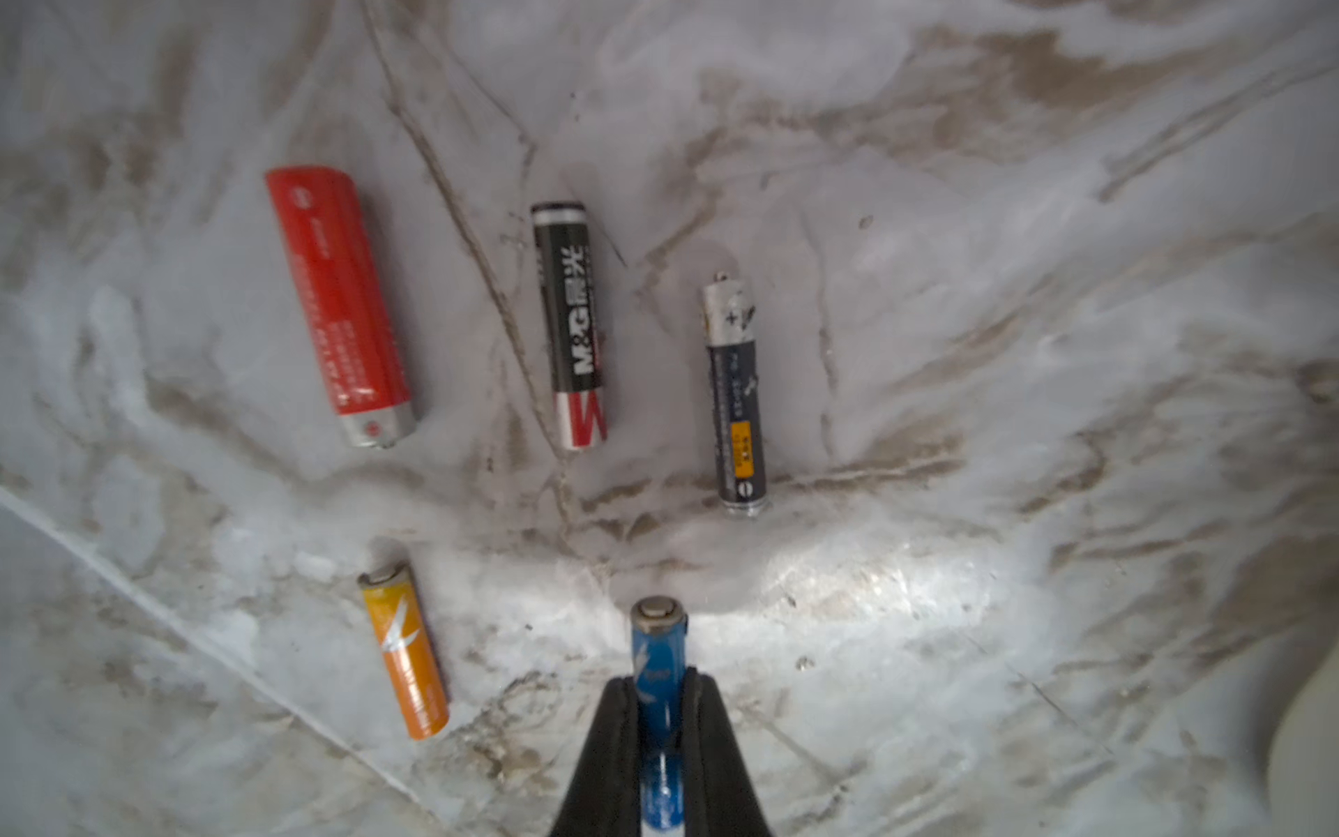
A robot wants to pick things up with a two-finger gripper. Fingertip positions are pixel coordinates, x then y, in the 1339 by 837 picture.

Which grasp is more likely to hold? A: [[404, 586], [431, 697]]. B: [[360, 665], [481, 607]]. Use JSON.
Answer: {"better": "B", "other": "too_narrow"}

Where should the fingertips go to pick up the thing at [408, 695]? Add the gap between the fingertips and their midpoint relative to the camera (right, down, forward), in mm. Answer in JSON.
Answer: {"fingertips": [[363, 648], [475, 639]], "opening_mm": 32, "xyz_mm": [-62, 50, 120]}

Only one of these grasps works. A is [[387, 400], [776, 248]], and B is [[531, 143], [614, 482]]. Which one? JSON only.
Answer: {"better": "B", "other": "blocked"}

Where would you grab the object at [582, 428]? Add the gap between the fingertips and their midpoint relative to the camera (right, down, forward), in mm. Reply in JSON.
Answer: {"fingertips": [[504, 330], [660, 325]], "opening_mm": 32, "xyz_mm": [-16, -20, 92]}

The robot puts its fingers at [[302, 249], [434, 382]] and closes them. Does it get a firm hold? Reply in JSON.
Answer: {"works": false, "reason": "slips"}

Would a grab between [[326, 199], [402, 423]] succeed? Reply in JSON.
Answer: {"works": false, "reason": "too_narrow"}

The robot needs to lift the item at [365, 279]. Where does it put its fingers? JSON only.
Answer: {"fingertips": [[295, 324], [448, 310]]}

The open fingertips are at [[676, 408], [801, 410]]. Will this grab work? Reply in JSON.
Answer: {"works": true}

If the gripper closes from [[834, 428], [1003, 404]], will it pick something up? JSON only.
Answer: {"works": false, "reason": "misses"}

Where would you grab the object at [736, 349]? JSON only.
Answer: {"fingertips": [[655, 407], [819, 385]]}

